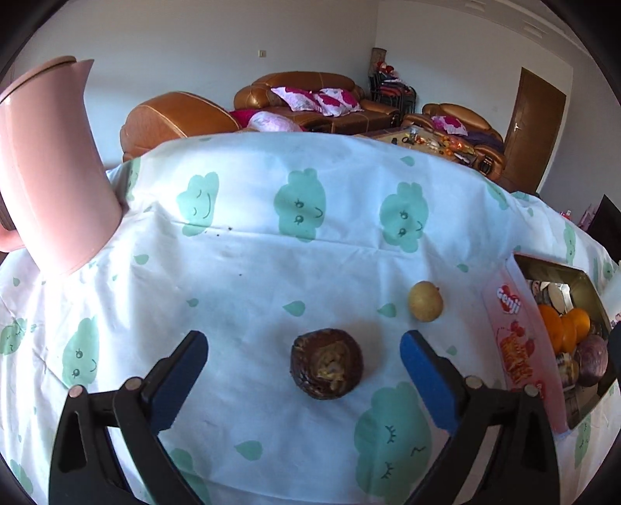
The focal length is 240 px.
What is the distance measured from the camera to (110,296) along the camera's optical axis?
13.8 cm

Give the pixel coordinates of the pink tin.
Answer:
[512,330]

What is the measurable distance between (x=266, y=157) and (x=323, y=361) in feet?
0.567

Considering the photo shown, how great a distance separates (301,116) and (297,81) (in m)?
0.894

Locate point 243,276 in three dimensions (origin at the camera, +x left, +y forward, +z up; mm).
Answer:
(43, 168, -7)

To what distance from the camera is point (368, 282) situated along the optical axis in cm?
16.8

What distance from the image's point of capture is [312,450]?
93 millimetres

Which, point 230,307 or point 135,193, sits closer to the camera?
point 230,307

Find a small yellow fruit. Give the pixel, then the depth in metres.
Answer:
[425,301], 0.137 metres

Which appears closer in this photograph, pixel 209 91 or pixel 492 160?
pixel 209 91

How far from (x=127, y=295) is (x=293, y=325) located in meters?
0.124

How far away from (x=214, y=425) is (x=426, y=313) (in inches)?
5.61

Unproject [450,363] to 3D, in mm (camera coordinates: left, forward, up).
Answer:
(-57, 73, -38)

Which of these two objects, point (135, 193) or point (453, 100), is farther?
point (453, 100)

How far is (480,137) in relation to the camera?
87.44 inches

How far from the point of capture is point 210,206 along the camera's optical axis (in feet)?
0.658

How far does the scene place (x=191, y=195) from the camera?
200mm

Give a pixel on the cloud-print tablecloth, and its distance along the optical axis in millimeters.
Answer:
(248, 272), 171 millimeters

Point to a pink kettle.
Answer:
[54, 171]

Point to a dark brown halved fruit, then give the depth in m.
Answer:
(327,363), 0.106 m

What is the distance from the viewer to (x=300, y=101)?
1807 mm

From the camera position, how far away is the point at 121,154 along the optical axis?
1.426m

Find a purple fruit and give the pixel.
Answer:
(592,359)
